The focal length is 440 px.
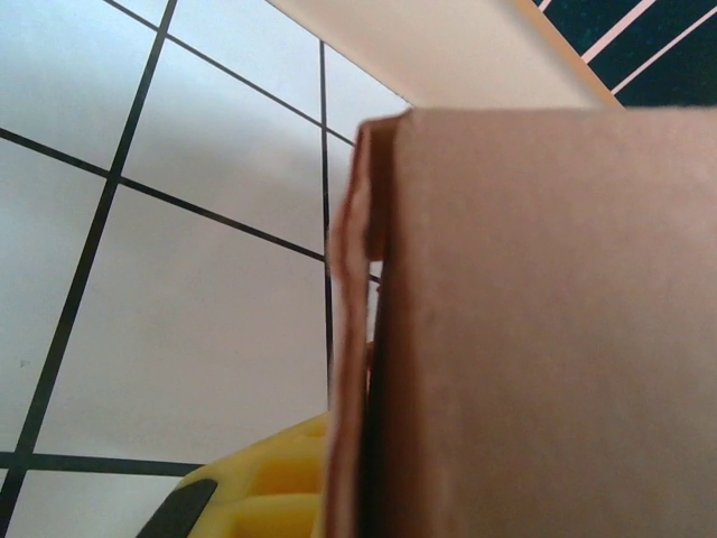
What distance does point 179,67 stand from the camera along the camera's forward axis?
21.7cm

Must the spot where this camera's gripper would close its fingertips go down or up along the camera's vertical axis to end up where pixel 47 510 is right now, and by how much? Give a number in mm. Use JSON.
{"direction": "down", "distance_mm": 26}

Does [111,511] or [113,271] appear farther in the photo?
[113,271]

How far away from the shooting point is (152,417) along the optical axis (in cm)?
13.7

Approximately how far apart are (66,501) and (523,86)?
440 millimetres

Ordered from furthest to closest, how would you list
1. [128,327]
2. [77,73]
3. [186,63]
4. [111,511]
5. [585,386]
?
[186,63] → [77,73] → [128,327] → [111,511] → [585,386]

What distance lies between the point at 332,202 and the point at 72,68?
13.0 centimetres

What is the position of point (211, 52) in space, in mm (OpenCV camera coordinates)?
(-79, -119, 238)

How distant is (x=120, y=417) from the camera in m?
0.13

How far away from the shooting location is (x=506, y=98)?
0.42 meters

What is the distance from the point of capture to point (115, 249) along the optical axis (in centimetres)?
15.4

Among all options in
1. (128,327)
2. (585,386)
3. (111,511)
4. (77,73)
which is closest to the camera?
(585,386)

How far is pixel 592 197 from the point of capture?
0.07 m

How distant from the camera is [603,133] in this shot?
2.94 inches

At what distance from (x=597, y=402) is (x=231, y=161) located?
19.3cm

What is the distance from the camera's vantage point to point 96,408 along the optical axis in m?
0.13

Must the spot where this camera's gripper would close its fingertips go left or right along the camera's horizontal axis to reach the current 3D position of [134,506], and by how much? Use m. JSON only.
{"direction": "left", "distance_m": 0.063}

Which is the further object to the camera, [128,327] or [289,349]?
[289,349]

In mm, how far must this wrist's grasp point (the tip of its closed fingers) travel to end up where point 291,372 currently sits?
88

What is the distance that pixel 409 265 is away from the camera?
2.38 inches

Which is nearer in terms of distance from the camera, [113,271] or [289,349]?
[113,271]

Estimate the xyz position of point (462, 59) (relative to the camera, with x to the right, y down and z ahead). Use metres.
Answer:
(0.092, -0.184, 0.384)

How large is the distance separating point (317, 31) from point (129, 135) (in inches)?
8.09

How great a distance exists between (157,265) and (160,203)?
28mm

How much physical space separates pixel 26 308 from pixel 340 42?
30.4 cm

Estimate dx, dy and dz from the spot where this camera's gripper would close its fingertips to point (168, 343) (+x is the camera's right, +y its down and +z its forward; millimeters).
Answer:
(-65, -10, 57)

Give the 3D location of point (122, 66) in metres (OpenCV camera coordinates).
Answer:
(-0.103, -0.090, 0.194)
